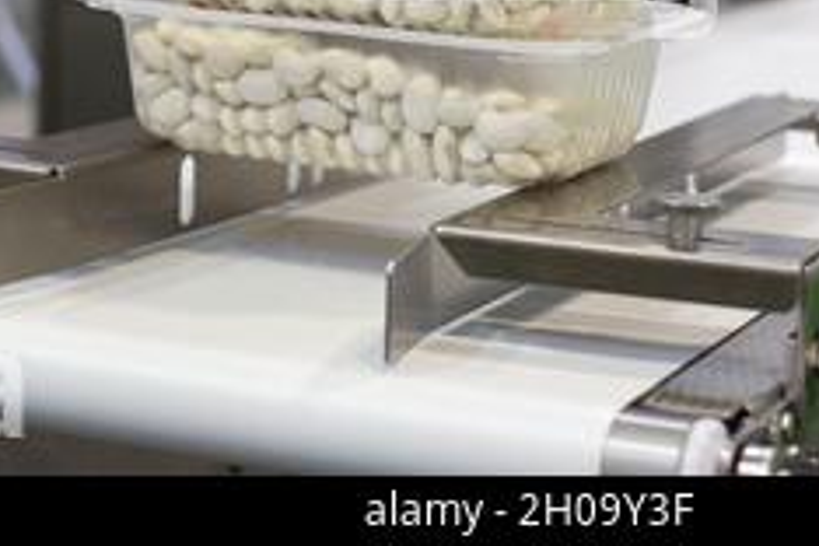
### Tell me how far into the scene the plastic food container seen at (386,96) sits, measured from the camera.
Estimated at 111.7 centimetres.

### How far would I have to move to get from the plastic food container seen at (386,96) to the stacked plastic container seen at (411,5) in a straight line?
Estimated: 3.3 centimetres.

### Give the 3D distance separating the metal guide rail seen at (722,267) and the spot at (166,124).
About 22.1 centimetres apart.

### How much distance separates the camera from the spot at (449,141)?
It's 111.3 centimetres away.

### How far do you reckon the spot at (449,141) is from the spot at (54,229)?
13.7 centimetres or so.

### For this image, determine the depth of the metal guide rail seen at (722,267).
It's roughly 104.0 centimetres from the lens.

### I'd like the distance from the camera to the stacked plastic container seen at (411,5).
The camera is 110.3 centimetres from the stacked plastic container seen at (411,5).

